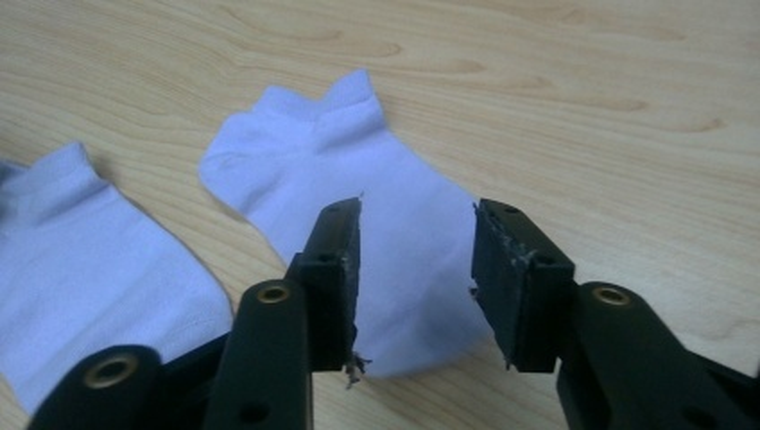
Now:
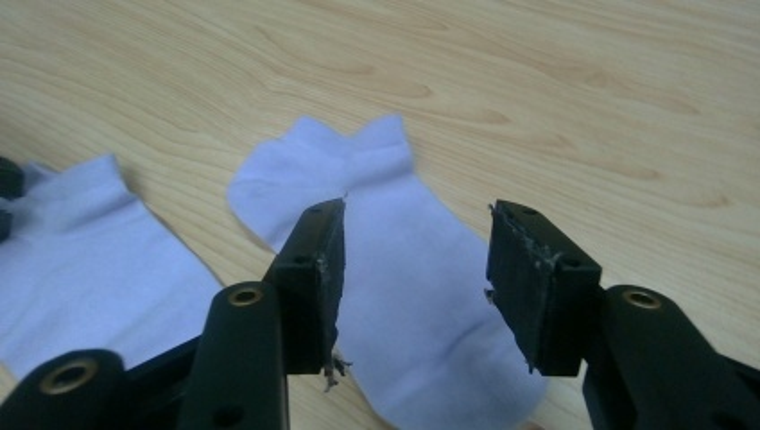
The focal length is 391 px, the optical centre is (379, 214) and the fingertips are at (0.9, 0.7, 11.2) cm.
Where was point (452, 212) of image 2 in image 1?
[428, 164]
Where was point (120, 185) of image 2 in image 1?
[90, 171]
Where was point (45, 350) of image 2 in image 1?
[26, 340]
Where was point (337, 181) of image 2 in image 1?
[308, 145]
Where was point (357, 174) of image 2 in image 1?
[328, 136]
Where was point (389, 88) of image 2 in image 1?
[358, 50]
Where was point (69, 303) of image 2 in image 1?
[45, 292]
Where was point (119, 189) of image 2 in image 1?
[88, 175]
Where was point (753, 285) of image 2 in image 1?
[754, 205]
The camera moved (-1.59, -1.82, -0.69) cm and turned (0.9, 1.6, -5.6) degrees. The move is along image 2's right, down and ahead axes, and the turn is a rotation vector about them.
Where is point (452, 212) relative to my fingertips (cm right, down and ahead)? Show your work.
Match in image 1: (428, 164)
Lens distortion: small
Without the rotation = (428, 164) rotated by (-0.9, -1.6, 5.6) degrees = (421, 175)
Shift in y = 175 - 212 = -37 px
Pixels from centre = 175 - 214 = -39 px
Depth = (focal length · move down - pixels from centre · move ahead) / shift = (391 · (-1.82) - (-39) · (-0.69)) / (-37) = (-711.62 - 26.91) / (-37) = -738.53 / (-37) = 20.0 cm
Right of the camera = (x - centre x) · depth / focal length = (452 - 379) · 20.0 / 391 = 3.7 cm
Down from the camera = (y - centre y) · depth / focal length = (212 - 214) · 20.0 / 391 = -0.1 cm
From the fingertips = (right, down, depth) - fingertips = (3.7, -0.1, 20.0) - (0.9, 0.7, 11.2) = (2.8, -0.8, 8.8) cm
Would the fingertips close on that exact spot? no
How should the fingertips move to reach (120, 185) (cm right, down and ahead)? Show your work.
Match in image 1: (90, 171)
Lens distortion: small
Without the rotation = (90, 171) rotated by (-0.9, -1.6, 5.6) degrees = (79, 147)
Shift in x = 79 - 120 = -41 px
Pixels from centre = 79 - 379 = -300 px
Depth = (focal length · move right - pixels from centre · move ahead) / shift = (391 · (-1.59) - (-300) · (-0.69)) / (-41) = (-621.69 - 207) / (-41) = -828.69 / (-41) = 20.2 cm
Right of the camera = (x - centre x) · depth / focal length = (120 - 379) · 20.2 / 391 = -13.4 cm
Down from the camera = (y - centre y) · depth / focal length = (185 - 214) · 20.2 / 391 = -1.5 cm
From the fingertips = (right, down, depth) - fingertips = (-13.4, -1.5, 20.2) - (0.9, 0.7, 11.2) = (-14.3, -2.2, 9.0) cm
Would the fingertips close on that exact spot? no
